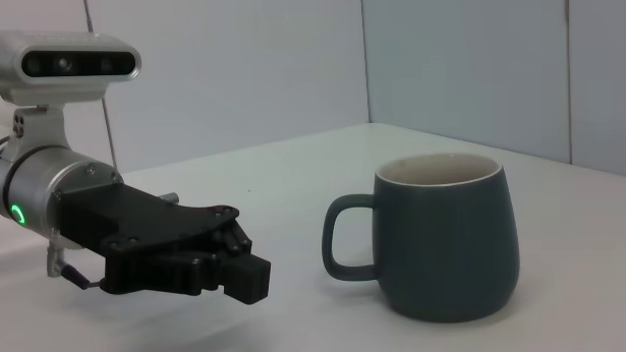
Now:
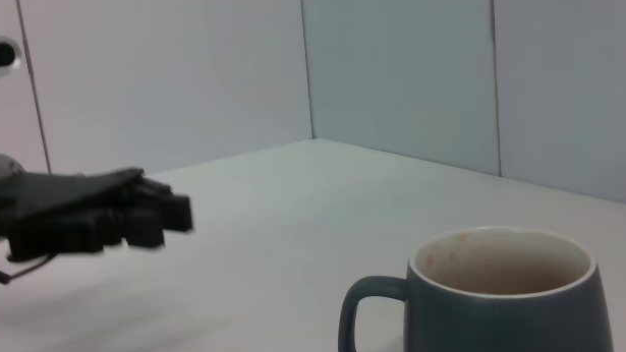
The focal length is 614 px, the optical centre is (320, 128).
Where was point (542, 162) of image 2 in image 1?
[617, 150]
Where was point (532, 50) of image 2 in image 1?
[610, 31]
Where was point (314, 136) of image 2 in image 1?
[370, 120]
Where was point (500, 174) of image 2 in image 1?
[570, 161]
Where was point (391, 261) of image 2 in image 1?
hidden
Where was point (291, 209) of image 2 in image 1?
[350, 193]
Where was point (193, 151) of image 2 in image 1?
[250, 133]
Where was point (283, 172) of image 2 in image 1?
[340, 156]
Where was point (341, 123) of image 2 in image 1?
[399, 107]
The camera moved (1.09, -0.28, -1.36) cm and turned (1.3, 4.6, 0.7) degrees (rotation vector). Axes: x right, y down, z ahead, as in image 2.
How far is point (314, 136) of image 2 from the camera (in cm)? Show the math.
Same point in image 1: (370, 120)
Lens distortion: small
Corrected for the turn = (370, 120) rotated by (-1.3, -4.6, -0.7) degrees = (321, 134)
Disparity in x = 321 - 314 = 7 px, too small to triangulate
Depth by eye ≈ 102.1 cm
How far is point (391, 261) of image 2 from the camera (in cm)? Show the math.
Same point in image 1: hidden, so can't triangulate
Depth by eye ≈ 49.3 cm
